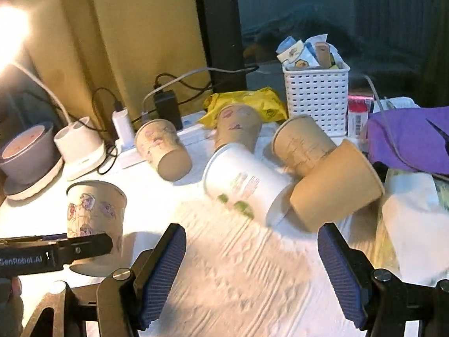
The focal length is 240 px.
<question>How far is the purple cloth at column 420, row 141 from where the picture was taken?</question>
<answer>Close to 286 mm.</answer>
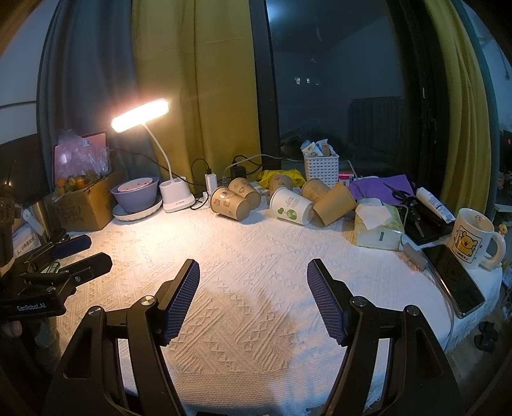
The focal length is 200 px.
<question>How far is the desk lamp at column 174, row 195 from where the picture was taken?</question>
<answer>Close to 576 mm.</answer>
